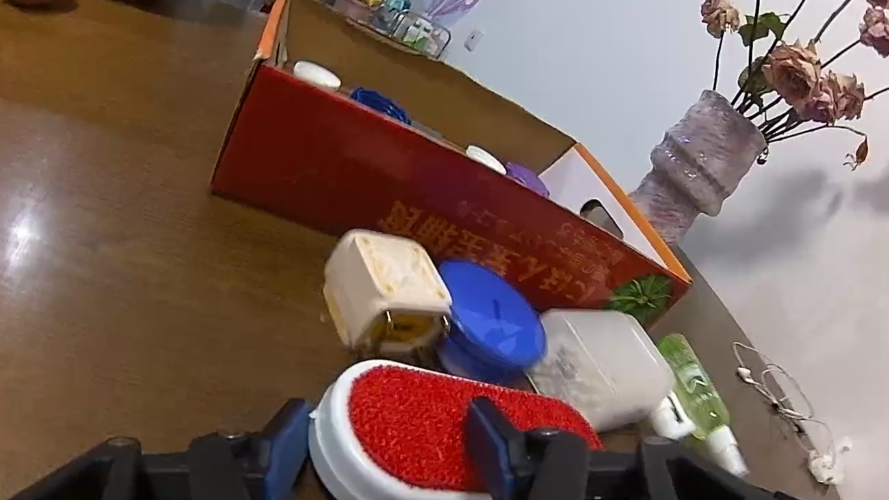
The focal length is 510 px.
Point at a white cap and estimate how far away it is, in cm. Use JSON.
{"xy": [723, 448], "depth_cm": 29.6}
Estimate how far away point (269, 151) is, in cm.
22.6
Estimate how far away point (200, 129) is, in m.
0.28
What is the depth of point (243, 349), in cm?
18.3
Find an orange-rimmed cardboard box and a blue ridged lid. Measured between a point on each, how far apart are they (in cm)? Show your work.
Orange-rimmed cardboard box: pixel (304, 154), depth: about 22.9 cm
Blue ridged lid: pixel (495, 324), depth: about 23.0 cm
Difference in the image plane: about 11.7 cm
Depth difference = 23.0 - 22.9 = 0.1 cm
Distance = sqrt(difference in the image plane^2 + depth difference^2) = sqrt(11.7^2 + 0.1^2) = 11.7 cm
